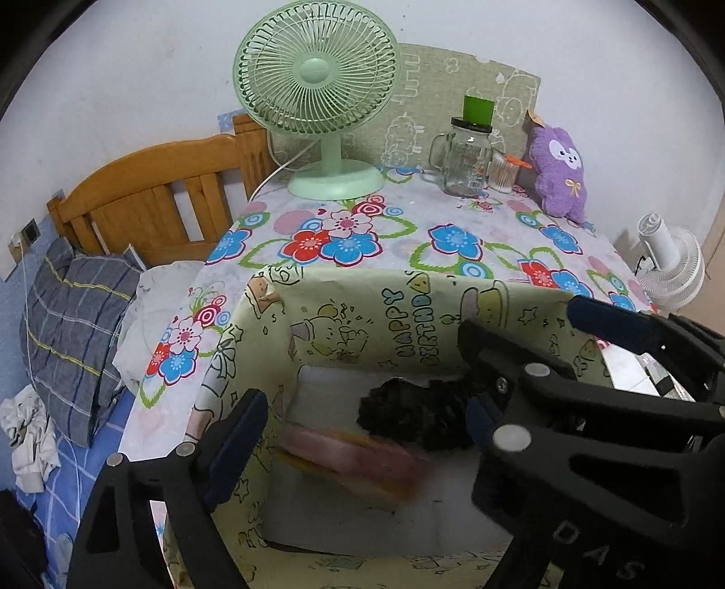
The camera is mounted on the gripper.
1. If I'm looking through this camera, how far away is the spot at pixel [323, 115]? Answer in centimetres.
28.6cm
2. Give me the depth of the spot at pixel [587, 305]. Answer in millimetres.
111mm
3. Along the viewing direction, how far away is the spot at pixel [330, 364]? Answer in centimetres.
19.5cm
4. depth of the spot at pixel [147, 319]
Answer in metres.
0.346m
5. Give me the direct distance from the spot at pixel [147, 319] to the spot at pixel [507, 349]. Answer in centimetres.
47.5cm
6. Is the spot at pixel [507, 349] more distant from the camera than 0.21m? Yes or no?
No
